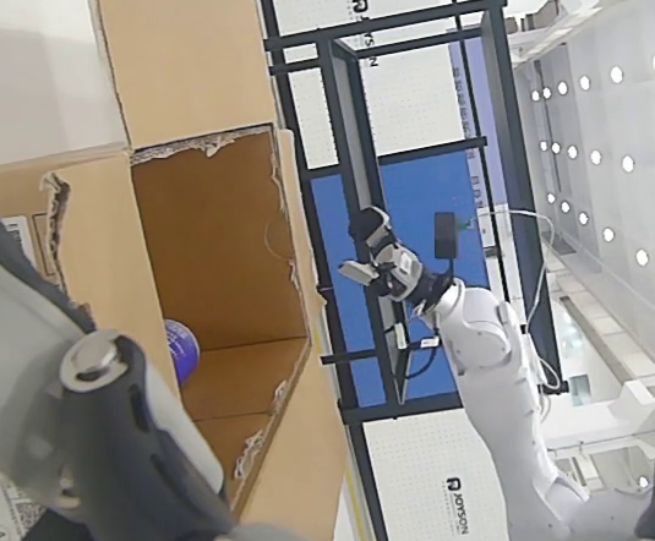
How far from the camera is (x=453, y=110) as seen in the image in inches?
127.39

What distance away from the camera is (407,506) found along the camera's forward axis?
3.761 metres

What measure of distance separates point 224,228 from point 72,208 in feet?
1.099

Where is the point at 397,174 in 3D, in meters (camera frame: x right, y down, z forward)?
(0.396, -0.551, 3.355)

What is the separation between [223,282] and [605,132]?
22.259 ft

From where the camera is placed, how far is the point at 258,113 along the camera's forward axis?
1.710 feet

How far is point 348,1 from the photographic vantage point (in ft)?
10.425

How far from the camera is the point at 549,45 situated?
20.515ft

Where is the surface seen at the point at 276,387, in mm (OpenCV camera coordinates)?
(-43, 101, 545)

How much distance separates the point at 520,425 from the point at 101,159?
677 mm

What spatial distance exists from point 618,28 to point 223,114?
6.804 metres

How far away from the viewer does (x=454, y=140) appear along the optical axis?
3274 millimetres

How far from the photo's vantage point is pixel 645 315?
6.369 metres

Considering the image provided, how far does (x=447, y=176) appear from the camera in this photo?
10.876ft

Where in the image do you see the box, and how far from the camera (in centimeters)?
[201, 246], 63.6 centimeters
